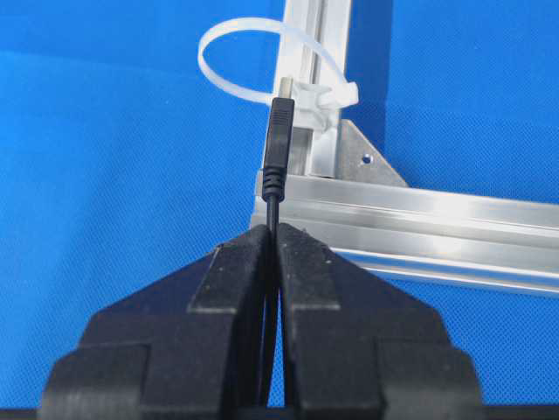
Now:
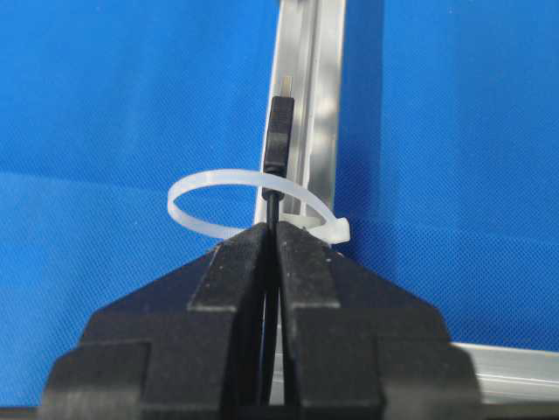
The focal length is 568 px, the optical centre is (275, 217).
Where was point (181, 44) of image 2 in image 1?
out of view
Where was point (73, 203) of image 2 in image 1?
[111, 86]
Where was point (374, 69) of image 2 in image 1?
out of view
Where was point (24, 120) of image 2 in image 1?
[65, 13]
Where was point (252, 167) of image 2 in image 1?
[276, 55]
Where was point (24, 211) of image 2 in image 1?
[66, 92]
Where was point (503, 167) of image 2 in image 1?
[516, 56]
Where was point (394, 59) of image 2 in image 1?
out of view
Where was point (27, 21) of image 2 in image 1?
out of view
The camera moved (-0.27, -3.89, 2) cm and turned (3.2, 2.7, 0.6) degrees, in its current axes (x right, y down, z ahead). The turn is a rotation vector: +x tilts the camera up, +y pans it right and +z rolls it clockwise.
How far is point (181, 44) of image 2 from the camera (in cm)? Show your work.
Match in image 1: out of view, so can't triangulate
Depth by eye ≈ 27.6 cm
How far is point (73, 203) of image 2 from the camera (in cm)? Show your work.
Match in image 1: (111, 86)
Lens distortion: small
With the camera's turn undone = (111, 86) rotated by (-3.2, -2.7, -0.6) degrees = (82, 119)
Shift in y = 119 - 203 = -84 px
Pixels from centre = 119 - 217 = -98 px
Depth = (focal length * move down - pixels from centre * move ahead) / shift = (568 * (-3.89) - (-98) * 2) / (-84) = (-2209.52 - (-196)) / (-84) = -2013.52 / (-84) = 24.0 cm
